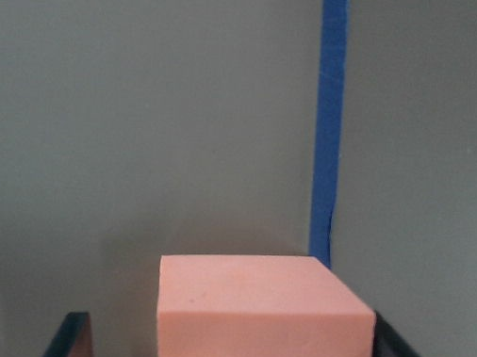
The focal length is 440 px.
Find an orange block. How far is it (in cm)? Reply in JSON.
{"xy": [266, 338], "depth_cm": 12.4}
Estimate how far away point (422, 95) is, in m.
0.173
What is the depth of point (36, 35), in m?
0.165
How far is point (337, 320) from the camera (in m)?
0.123
